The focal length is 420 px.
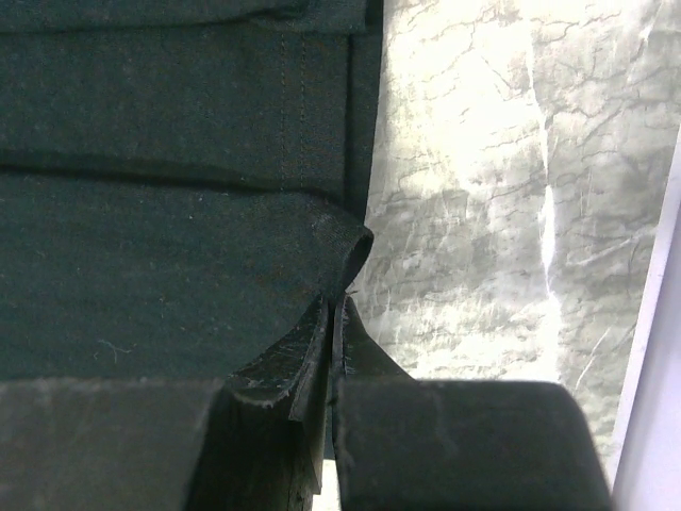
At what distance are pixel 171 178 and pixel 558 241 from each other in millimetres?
146

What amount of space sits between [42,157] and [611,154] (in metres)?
0.207

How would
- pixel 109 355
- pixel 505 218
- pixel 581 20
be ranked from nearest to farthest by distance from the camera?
1. pixel 581 20
2. pixel 505 218
3. pixel 109 355

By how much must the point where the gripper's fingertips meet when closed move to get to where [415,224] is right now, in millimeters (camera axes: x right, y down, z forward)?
(30, -29, 8)

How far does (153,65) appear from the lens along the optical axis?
0.139 metres

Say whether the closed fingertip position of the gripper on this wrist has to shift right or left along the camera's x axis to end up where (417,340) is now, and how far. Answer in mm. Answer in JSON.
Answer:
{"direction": "right", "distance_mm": 34}

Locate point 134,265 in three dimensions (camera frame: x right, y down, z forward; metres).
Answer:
(-0.088, 0.005, 0.170)

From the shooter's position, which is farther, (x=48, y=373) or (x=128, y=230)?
(x=48, y=373)

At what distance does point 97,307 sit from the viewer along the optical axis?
18.0cm

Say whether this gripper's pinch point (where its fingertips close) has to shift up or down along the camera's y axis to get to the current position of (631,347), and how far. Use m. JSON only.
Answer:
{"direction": "down", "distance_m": 0.020}

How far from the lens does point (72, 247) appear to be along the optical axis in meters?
0.170

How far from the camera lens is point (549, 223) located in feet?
0.501

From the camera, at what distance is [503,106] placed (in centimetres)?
13.8

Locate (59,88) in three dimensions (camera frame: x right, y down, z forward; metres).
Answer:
(-0.102, -0.058, 0.145)

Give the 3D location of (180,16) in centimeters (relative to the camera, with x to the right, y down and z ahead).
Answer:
(-5.3, -7.5, 13.1)

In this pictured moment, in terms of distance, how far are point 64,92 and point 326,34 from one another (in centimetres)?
9.5

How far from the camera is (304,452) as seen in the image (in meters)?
0.064

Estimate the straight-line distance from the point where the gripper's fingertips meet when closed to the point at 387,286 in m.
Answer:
0.029

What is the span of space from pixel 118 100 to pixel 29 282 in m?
0.094

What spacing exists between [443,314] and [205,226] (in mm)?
100

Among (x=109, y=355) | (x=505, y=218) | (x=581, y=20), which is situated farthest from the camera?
(x=109, y=355)

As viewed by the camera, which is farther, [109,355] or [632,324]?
[109,355]

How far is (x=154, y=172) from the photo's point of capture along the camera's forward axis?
6.12 inches

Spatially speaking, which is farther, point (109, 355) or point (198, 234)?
point (109, 355)

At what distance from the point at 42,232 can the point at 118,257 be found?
1.29 inches

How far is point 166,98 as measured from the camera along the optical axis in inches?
5.63

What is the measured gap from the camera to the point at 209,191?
0.507 feet
